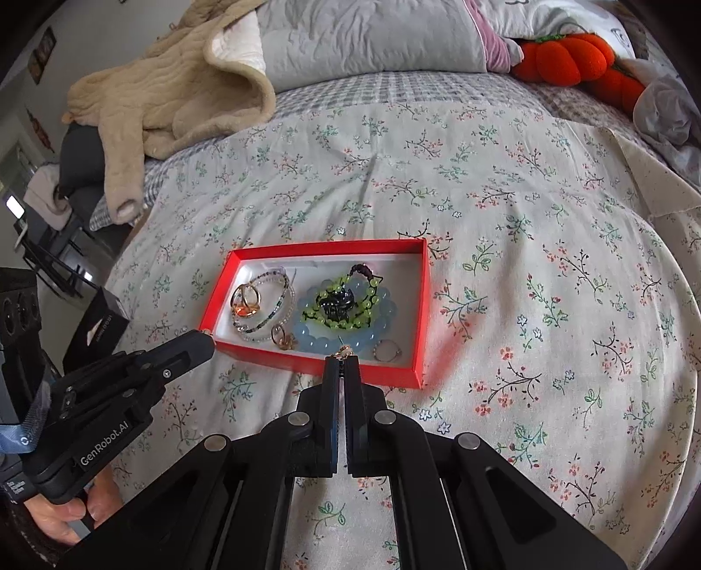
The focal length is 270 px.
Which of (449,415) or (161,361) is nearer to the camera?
(161,361)

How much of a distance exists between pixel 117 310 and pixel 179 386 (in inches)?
8.87

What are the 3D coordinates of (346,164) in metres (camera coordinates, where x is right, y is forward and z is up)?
(0.005, 0.380, 0.204)

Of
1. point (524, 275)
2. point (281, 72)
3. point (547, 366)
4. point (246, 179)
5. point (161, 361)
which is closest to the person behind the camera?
point (161, 361)

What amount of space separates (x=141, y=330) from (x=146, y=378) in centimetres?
27.0

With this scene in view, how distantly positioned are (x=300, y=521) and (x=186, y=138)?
86.2 cm

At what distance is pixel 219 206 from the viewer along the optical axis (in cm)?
40.7

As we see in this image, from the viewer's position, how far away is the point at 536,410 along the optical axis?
0.487 feet

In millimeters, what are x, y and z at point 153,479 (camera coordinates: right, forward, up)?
(-209, 189, -200)

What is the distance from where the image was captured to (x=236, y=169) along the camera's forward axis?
0.471 metres

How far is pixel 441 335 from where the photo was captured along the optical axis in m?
0.203

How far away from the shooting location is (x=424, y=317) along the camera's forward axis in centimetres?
16.8

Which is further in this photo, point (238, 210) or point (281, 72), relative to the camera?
point (281, 72)

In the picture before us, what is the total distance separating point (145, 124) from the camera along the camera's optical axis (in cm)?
64.0

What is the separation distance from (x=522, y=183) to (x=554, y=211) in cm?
6.9

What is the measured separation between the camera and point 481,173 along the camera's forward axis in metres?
0.295

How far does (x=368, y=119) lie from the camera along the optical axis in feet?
1.211
